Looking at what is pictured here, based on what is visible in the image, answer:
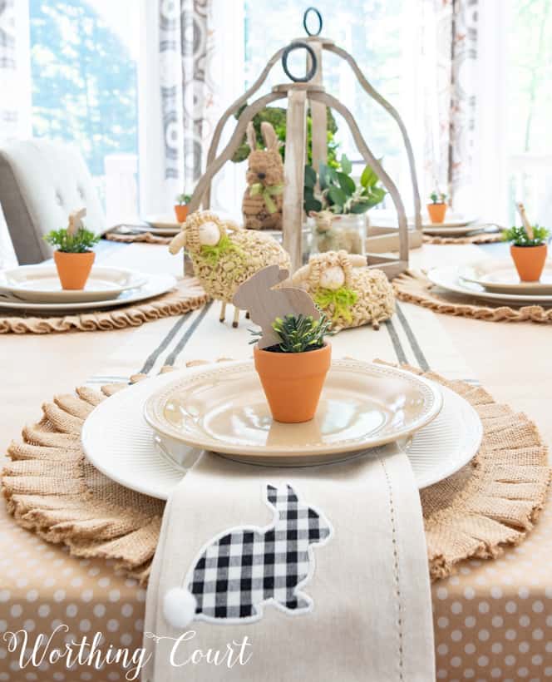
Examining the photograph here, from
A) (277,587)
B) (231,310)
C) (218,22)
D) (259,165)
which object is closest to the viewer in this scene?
(277,587)

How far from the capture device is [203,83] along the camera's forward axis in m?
3.94

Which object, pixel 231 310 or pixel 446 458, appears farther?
pixel 231 310

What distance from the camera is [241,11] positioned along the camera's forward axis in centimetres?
402

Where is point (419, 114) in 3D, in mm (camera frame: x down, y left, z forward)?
(-1141, -722, 4039)

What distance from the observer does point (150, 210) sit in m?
4.09

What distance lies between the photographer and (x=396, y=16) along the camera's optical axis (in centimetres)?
409

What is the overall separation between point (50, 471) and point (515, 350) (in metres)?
0.65

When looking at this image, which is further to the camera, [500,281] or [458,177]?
[458,177]

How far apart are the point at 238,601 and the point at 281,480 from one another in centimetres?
10

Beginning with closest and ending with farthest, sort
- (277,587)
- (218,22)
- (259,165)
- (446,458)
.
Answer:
(277,587) → (446,458) → (259,165) → (218,22)

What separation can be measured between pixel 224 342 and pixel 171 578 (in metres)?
0.67

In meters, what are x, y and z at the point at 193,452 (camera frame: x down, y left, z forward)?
(0.08, 0.06, 0.60)

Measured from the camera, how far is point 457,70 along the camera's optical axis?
12.8ft

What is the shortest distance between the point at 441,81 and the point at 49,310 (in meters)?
3.19

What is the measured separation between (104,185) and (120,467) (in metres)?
3.93

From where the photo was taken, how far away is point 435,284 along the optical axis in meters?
1.37

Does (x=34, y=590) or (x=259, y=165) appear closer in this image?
(x=34, y=590)

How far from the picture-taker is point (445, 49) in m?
3.90

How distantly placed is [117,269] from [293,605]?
109cm

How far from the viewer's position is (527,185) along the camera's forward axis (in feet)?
14.0

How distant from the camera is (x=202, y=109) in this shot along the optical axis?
397 centimetres

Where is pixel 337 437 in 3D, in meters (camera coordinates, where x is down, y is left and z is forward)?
(0.07, -0.05, 0.58)
